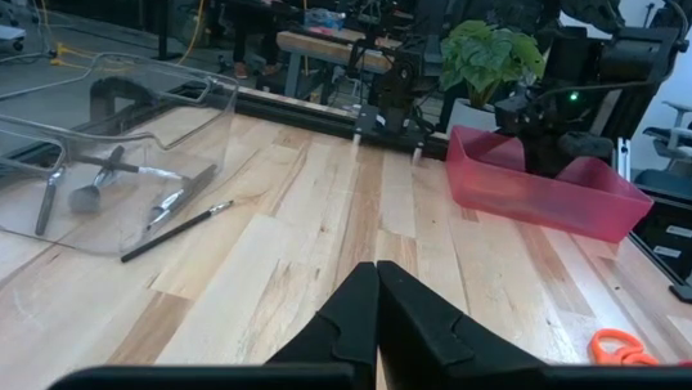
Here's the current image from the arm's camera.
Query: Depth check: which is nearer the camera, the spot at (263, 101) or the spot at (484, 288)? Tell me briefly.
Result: The spot at (484, 288) is closest.
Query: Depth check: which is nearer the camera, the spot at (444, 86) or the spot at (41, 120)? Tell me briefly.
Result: The spot at (41, 120) is closest.
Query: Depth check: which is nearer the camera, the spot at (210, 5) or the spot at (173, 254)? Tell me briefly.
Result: The spot at (173, 254) is closest.
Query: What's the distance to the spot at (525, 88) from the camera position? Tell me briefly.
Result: Approximately 24.5 inches.
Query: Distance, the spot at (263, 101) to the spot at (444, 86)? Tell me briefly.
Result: My estimate is 14.0 inches.
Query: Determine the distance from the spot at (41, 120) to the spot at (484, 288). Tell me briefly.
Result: Around 19.8 inches, point to point.
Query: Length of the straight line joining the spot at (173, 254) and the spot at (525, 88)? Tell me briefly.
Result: Looks like 21.0 inches.
